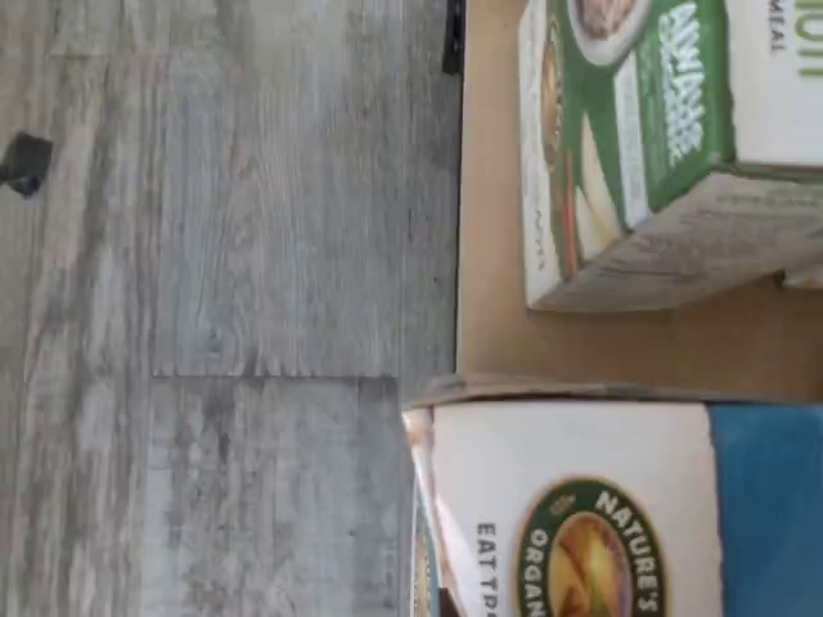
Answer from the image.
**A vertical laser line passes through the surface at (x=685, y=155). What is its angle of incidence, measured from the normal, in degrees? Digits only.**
88

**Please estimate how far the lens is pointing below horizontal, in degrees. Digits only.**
82

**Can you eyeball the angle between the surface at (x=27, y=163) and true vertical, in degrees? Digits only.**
88

